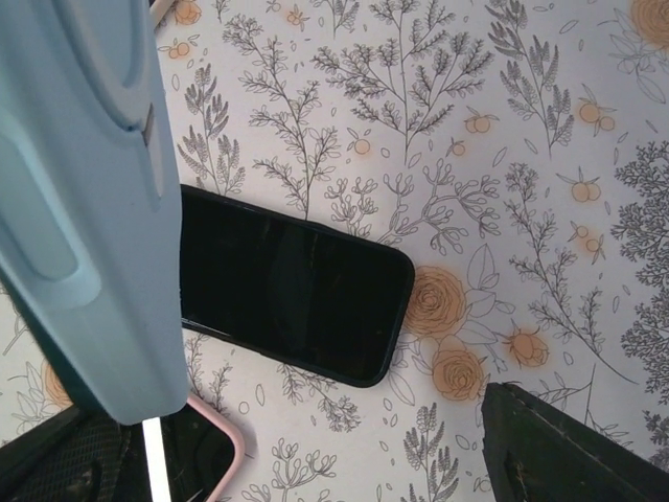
1. please estimate depth for the surface at (485, 243)
A. 17 cm
B. 25 cm
B
2. distance camera the surface at (64, 158)
A. 6 cm
B. 3 cm
C. 4 cm
D. 2 cm
C
3. How far is the surface at (268, 142) from me, looking through this camera?
A. 16 cm
B. 45 cm
C. 27 cm
D. 9 cm
C
